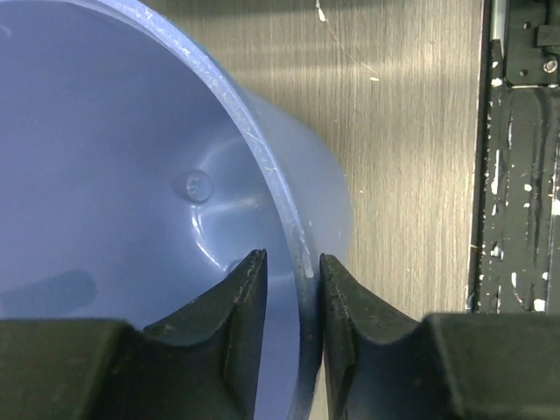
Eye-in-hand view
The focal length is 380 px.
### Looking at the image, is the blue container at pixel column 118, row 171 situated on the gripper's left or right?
Left.

